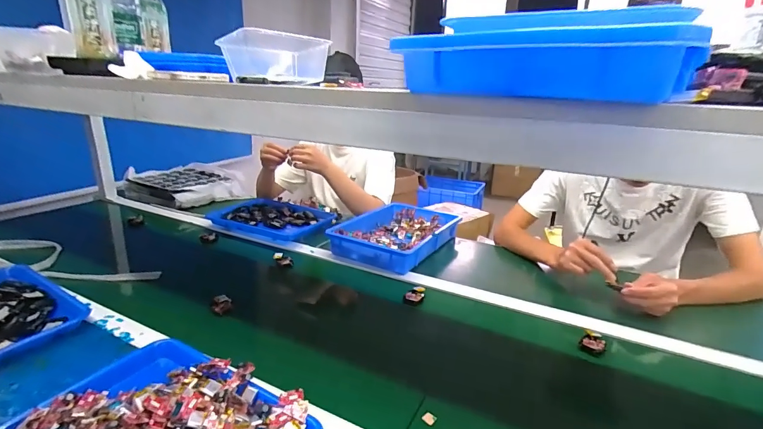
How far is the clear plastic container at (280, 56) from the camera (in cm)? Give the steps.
Edges: (215, 44), (328, 51)
True size ≈ 18.8 cm
Size in pixels = √((328 − 215)² + (51 − 44)²) = 113 px
Focal length ≈ 380 px
Distance from the camera = focal length × true size ÷ size in pixels = 380 × 18.8 ÷ 113 = 63.2 cm
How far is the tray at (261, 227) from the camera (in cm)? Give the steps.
Edges: (212, 211), (323, 231)
True size ≈ 34.9 cm
Size in pixels = √((323 − 212)² + (231 − 211)²) = 113 px
Distance from the camera = focal length × true size ÷ size in pixels = 380 × 34.9 ÷ 113 = 117.4 cm
